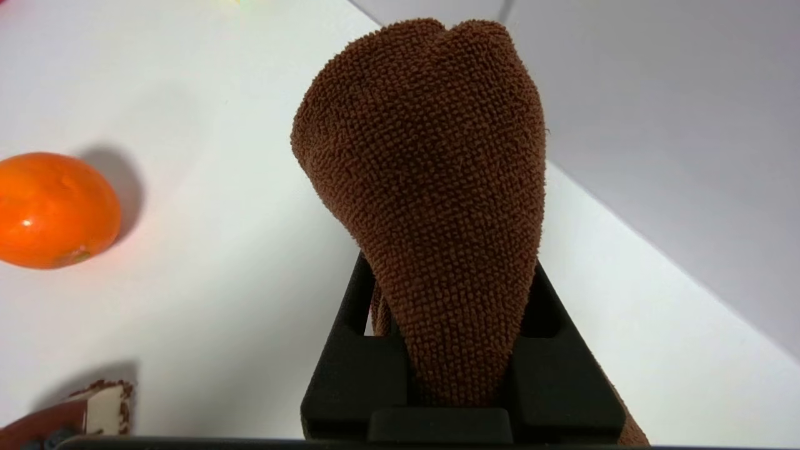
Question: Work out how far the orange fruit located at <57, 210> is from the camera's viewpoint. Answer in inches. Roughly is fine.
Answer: approx. 10 inches

